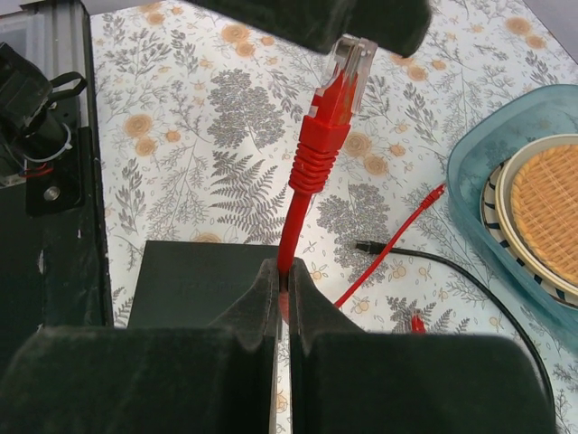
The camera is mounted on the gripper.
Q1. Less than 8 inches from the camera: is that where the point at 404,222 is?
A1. No.

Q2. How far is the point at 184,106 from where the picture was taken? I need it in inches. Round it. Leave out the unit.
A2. 20

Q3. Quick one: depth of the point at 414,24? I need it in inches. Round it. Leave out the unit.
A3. 3

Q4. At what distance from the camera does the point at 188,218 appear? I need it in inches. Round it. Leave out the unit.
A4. 17

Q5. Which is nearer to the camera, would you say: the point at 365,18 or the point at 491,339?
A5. point at 491,339

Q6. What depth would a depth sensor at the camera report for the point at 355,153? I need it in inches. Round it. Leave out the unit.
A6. 18

